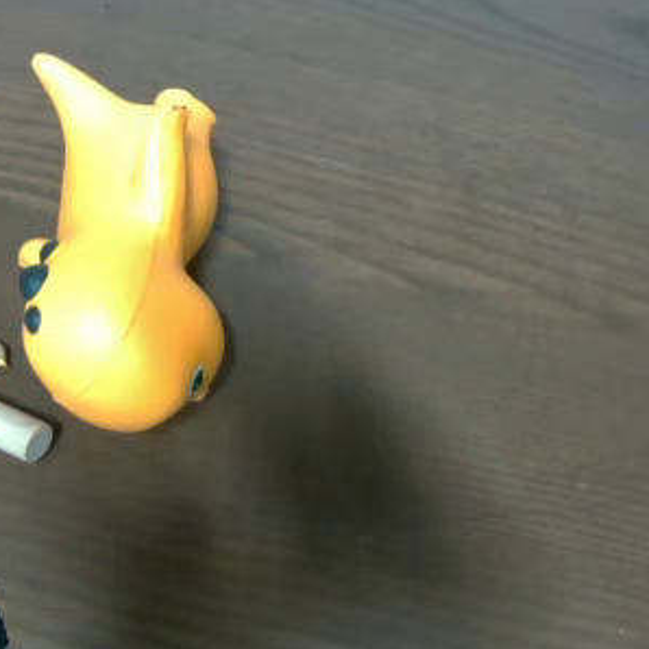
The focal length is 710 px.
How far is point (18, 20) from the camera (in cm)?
37.4
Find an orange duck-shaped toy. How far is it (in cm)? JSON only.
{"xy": [125, 327], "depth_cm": 22.0}
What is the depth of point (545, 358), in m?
0.31
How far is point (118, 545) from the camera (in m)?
0.25
